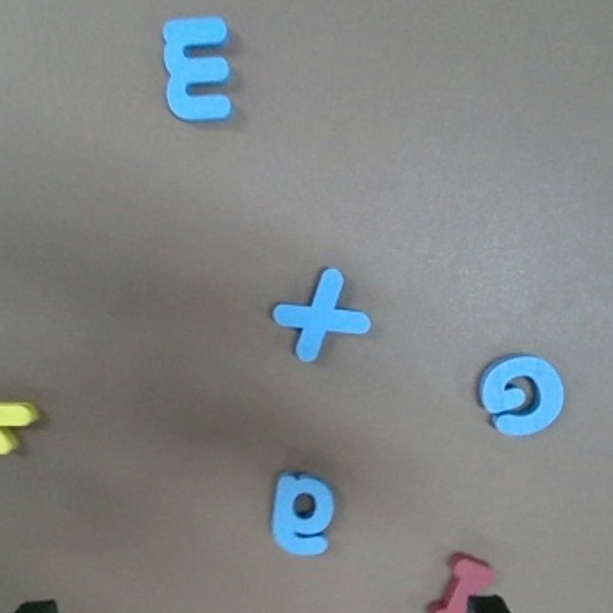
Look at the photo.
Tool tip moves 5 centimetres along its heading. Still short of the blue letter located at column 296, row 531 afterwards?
yes
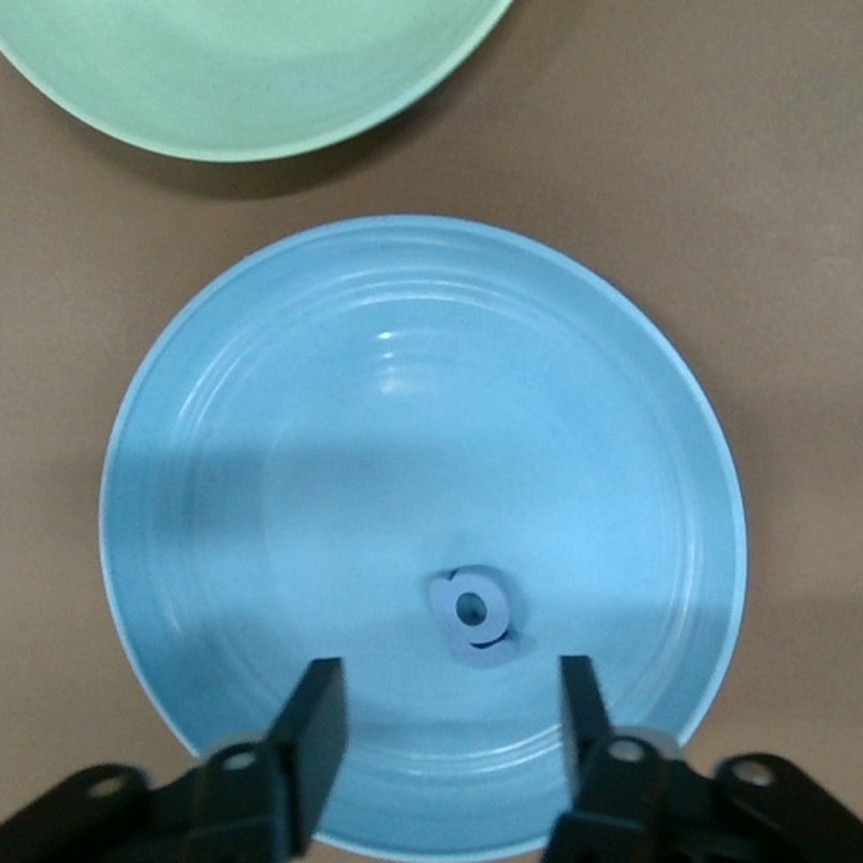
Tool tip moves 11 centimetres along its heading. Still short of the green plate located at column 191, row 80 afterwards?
no
